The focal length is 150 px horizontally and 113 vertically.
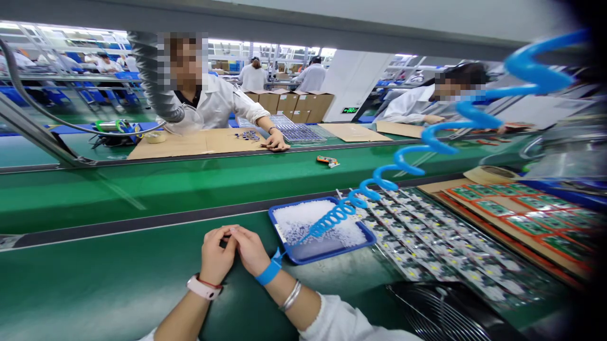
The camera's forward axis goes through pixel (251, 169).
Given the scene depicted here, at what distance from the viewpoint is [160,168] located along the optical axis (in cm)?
65.8

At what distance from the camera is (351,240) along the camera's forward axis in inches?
14.12

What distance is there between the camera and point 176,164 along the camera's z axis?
0.652m

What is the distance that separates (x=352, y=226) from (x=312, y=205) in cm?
11.4

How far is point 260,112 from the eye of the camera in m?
0.815

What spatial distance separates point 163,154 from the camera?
2.087ft

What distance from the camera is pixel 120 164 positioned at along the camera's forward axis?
60.2 cm

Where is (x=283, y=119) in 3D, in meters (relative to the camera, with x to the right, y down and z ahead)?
(0.331, -0.691, 1.529)

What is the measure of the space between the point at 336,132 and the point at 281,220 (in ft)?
2.936

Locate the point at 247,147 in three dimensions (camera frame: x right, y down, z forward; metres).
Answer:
(-0.019, -0.143, 0.707)

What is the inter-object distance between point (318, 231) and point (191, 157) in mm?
570

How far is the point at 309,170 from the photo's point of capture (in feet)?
2.024

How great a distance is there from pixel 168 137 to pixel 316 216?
2.706ft

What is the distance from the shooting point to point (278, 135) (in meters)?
0.733

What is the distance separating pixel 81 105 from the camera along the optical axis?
10.081 feet

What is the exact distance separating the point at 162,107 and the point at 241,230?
509 mm

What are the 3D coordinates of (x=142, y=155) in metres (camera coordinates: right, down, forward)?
(-0.456, -0.083, 0.619)
